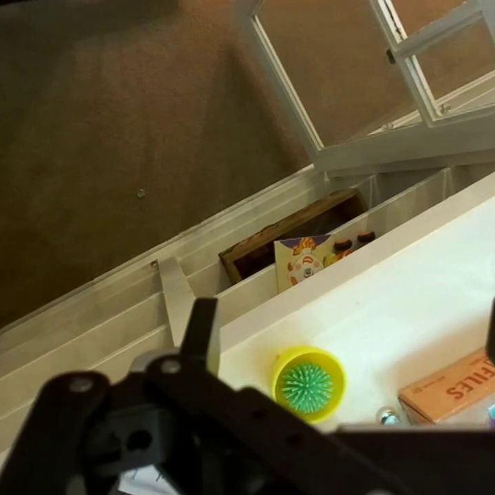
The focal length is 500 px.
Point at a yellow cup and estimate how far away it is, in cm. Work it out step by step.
Location: (342, 382)
Opposite edges: (275, 360), (340, 402)
Size in the image = √((340 − 275)² + (402 − 360)²) = 77 px
Real size ≈ 6.0 cm
Distance from the camera = focal length × real size / size in the image = 500 × 6.0 / 77 = 39.0 cm
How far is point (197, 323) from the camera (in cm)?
13.8
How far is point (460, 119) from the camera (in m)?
0.73
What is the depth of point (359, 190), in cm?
107.0
